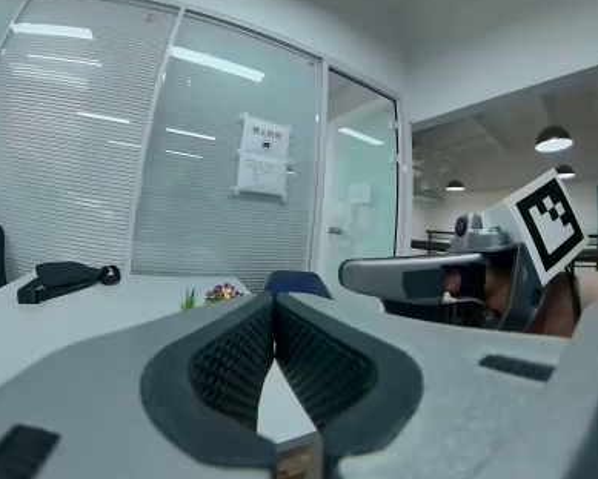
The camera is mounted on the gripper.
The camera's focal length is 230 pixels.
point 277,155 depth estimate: 133.6cm
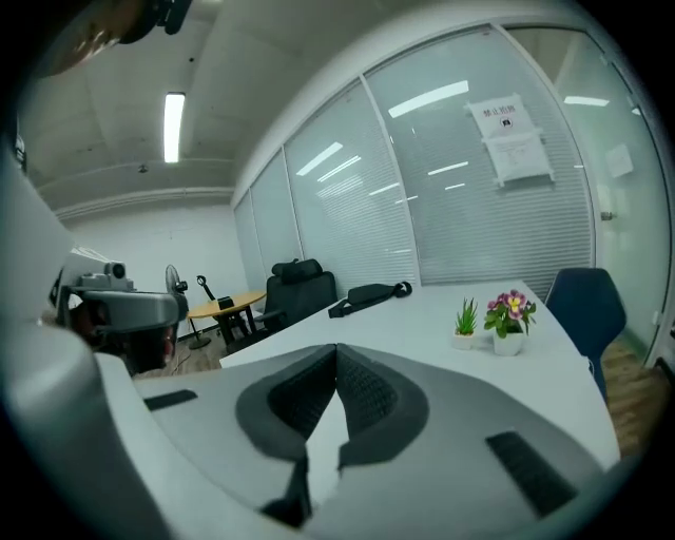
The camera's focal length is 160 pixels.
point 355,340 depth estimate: 51.7cm
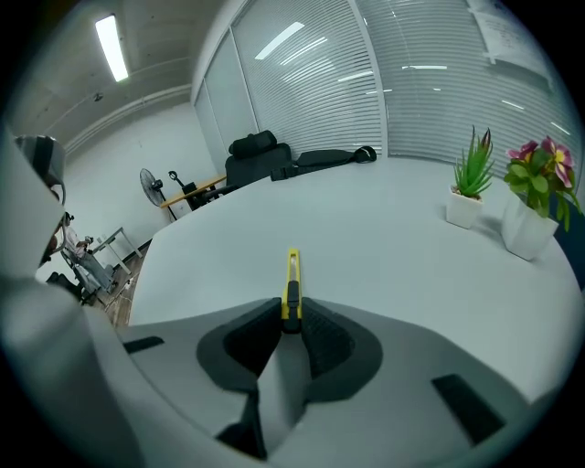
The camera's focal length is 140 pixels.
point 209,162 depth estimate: 266.2cm
